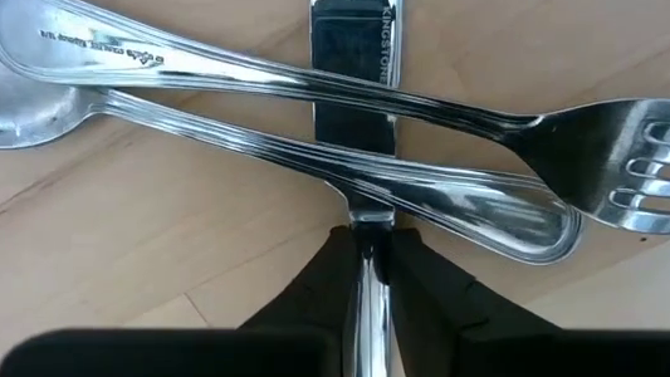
which side of the image does the fork at <636, 157> need to move toward to line up with the gripper?
left
Which way, left or right, should the fork at <636, 157> be dragged across the image to reach the silver knife at <353, 27>?
left
Determine whether the spoon at <8, 114> must be displaced right or left in the image frame to align with the gripper.
right
The spoon at <8, 114> doesn't move. Which direction in the frame, up or down, does the silver knife at <353, 27> have to travel to reach it?
down
To reach the fork at <636, 157> in this image, which way should the silver knife at <353, 27> go vertically?
down
